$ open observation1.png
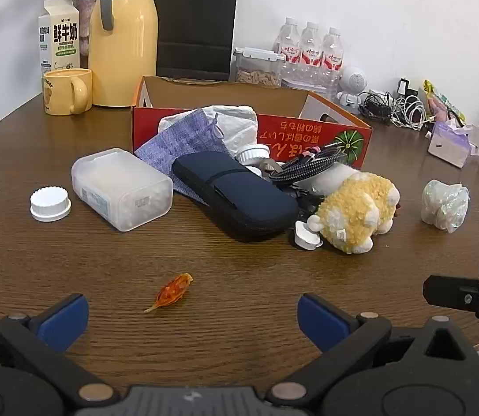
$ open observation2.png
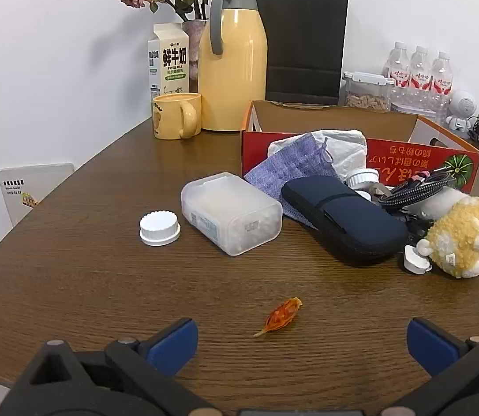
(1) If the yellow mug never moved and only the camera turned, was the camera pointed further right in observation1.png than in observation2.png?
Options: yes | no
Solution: yes
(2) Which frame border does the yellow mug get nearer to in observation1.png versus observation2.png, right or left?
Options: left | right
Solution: left
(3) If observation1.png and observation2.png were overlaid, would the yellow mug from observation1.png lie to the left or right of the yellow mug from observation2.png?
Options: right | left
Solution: left
